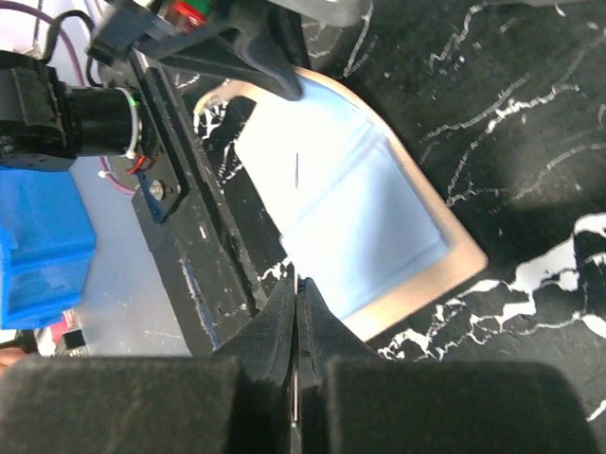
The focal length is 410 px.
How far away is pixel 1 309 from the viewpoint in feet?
1.81

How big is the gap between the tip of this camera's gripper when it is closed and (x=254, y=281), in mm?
173

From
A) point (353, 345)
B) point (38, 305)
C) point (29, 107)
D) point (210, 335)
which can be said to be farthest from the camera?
point (38, 305)

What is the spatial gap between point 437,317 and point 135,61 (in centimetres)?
36.2

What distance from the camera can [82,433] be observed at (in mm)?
29

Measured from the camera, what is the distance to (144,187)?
415mm

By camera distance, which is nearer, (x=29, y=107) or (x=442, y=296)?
(x=442, y=296)

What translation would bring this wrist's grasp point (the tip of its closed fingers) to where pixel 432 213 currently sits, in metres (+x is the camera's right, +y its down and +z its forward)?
(0.063, -0.027, 0.042)

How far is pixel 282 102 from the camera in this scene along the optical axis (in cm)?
25.2

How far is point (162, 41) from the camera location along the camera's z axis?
0.16 m

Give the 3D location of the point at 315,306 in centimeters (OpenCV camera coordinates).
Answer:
(0.3, 2.1, 10.9)

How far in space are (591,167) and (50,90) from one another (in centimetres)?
36.3

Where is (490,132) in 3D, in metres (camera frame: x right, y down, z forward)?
(0.078, -0.039, 0.171)

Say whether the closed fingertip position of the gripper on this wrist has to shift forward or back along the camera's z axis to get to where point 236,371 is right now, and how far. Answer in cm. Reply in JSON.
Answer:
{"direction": "back", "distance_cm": 11.3}

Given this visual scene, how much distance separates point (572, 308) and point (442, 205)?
0.07 m

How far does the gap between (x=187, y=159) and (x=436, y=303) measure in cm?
25.0

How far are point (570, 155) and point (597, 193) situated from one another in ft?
0.06

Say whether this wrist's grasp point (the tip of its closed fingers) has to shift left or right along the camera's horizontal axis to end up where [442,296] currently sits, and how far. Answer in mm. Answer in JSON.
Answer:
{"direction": "right", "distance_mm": 70}

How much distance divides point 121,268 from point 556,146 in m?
0.48

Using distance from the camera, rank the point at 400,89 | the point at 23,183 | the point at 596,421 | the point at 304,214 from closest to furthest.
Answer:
the point at 596,421 < the point at 400,89 < the point at 304,214 < the point at 23,183

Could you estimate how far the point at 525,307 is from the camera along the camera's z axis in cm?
17.1

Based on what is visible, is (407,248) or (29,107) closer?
(407,248)

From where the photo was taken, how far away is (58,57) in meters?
0.54

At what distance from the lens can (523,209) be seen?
6.55 inches

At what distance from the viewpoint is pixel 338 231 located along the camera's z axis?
0.757ft

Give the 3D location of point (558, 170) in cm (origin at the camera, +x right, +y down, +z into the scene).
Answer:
(9.7, -2.1, 15.5)

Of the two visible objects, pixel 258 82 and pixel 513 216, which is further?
pixel 258 82
